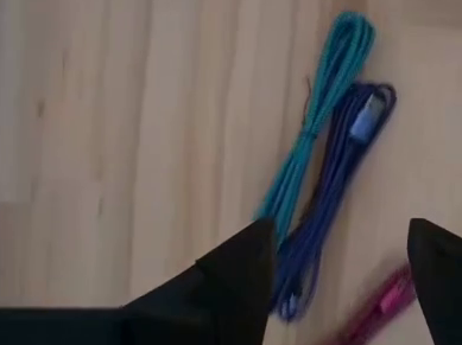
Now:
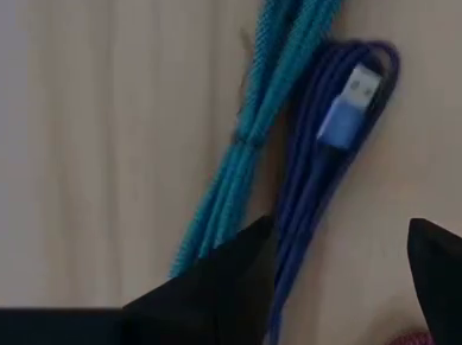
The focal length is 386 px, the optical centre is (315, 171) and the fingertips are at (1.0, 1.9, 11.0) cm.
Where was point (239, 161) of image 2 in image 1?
[304, 145]
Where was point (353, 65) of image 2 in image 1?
[368, 96]
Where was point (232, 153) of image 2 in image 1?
[300, 141]
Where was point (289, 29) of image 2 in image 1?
[334, 77]
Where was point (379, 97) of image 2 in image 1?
[385, 114]
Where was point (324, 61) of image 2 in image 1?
[352, 95]
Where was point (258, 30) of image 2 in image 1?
[316, 77]
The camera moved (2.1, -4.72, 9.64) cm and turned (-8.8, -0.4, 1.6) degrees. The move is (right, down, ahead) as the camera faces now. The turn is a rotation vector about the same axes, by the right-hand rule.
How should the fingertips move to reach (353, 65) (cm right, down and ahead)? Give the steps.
Match in image 1: (368, 96)
Lens distortion: small
Corrected for the turn = (368, 96) rotated by (8.8, 0.4, -1.6) degrees = (370, 30)
Shift in y = 30 - 65 = -35 px
Pixels from centre = 30 - 171 = -141 px
Depth = (focal length * move down - pixels from centre * move ahead) / shift = (386 * (-4.72) - (-141) * 9.64) / (-35) = (-1821.92 - (-1359.24)) / (-35) = -462.68 / (-35) = 13.2 cm
Right of the camera = (x - centre x) * depth / focal length = (353 - 315) * 13.2 / 386 = 1.3 cm
Down from the camera = (y - centre y) * depth / focal length = (65 - 171) * 13.2 / 386 = -3.6 cm
Offset = (right, down, depth) - fingertips = (1.3, -3.6, 13.2) - (1.0, 1.9, 11.0) = (0.3, -5.5, 2.2) cm
Between the fingers? no
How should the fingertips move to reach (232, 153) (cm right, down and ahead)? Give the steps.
Match in image 1: (300, 141)
Lens distortion: small
Corrected for the turn = (300, 141) rotated by (8.8, 0.4, -1.6) degrees = (301, 81)
Shift in y = 81 - 153 = -72 px
Pixels from centre = 81 - 171 = -90 px
Depth = (focal length * move down - pixels from centre * move ahead) / shift = (386 * (-4.72) - (-90) * 9.64) / (-72) = (-1821.92 - (-867.6)) / (-72) = -954.32 / (-72) = 13.3 cm
Right of the camera = (x - centre x) * depth / focal length = (232 - 315) * 13.3 / 386 = -2.9 cm
Down from the camera = (y - centre y) * depth / focal length = (153 - 171) * 13.3 / 386 = -0.6 cm
Offset = (right, down, depth) - fingertips = (-2.9, -0.6, 13.3) - (1.0, 1.9, 11.0) = (-3.9, -2.5, 2.3) cm
Between the fingers? no
